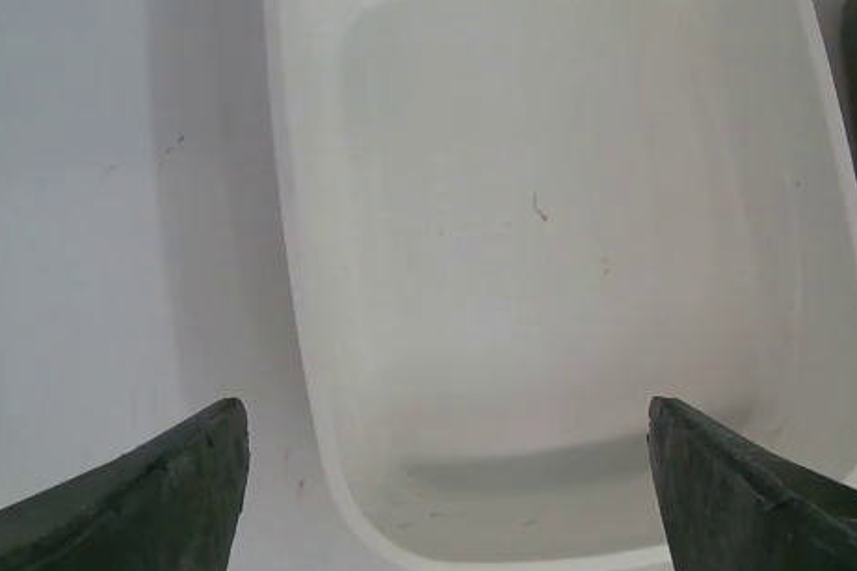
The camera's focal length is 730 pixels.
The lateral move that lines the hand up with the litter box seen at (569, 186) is 7 cm right.
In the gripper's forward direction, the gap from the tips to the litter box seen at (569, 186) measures 25 cm.
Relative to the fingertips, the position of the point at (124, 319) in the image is higher.
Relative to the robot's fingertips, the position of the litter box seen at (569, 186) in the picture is higher.
